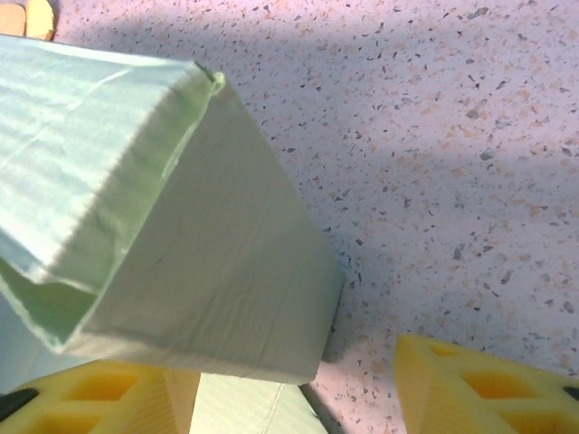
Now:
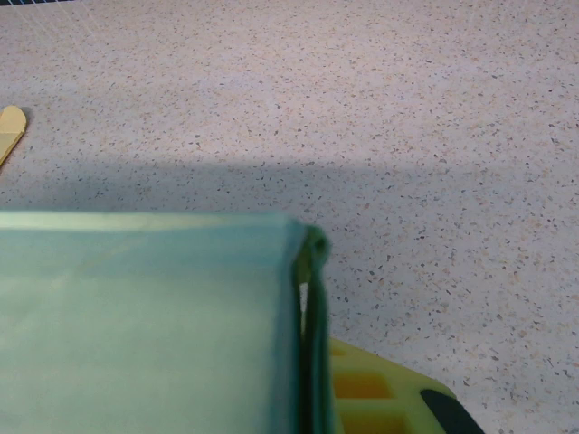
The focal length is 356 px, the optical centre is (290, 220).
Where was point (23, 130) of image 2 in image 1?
[51, 28]
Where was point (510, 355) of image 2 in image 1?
out of view
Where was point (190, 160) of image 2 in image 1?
[255, 39]
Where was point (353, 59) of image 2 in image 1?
out of view
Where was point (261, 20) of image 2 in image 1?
out of view
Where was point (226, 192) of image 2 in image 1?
[315, 88]
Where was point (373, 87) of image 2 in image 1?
out of view
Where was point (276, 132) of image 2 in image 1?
out of view
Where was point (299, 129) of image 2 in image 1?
out of view
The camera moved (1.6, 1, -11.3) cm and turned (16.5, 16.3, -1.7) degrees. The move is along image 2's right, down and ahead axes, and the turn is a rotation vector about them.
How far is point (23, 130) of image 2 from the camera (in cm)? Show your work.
In image 1: (51, 28)
Lens distortion: small
With the camera's turn undone = (51, 28) rotated by (-16.5, -16.3, 1.7) degrees = (-83, 105)
Shift in x = -83 − 23 = -106 px
Pixels from centre = -83 − 290 = -373 px
Depth = (focal length × move right − pixels from centre × move ahead) / shift = (356 × 1.6 − (-373) × (-11.3)) / (-106) = (569.6 − 4214.9) / (-106) = -3645.3 / (-106) = 34.4 cm
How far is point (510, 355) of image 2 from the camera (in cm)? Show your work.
In image 1: out of view, so can't triangulate
Depth by eye ≈ 19.7 cm
